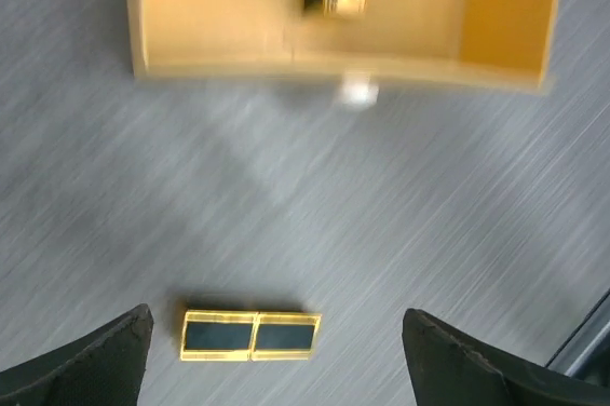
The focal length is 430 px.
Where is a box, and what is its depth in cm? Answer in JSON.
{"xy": [455, 42], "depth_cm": 24.1}
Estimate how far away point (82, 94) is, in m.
0.18
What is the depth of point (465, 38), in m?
0.24
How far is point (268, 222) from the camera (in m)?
0.23
